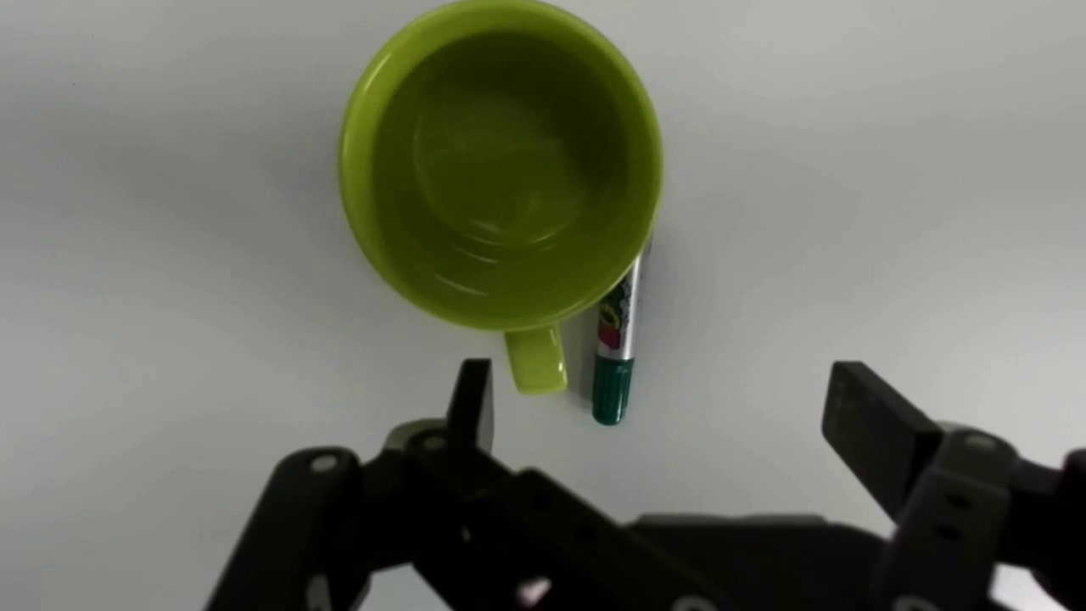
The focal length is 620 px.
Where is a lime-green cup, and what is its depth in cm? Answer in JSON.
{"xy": [503, 166], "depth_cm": 24.6}
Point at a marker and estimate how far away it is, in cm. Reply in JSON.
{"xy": [620, 306], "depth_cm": 25.5}
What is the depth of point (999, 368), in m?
0.293
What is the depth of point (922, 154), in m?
0.262
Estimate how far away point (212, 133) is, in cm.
24.7
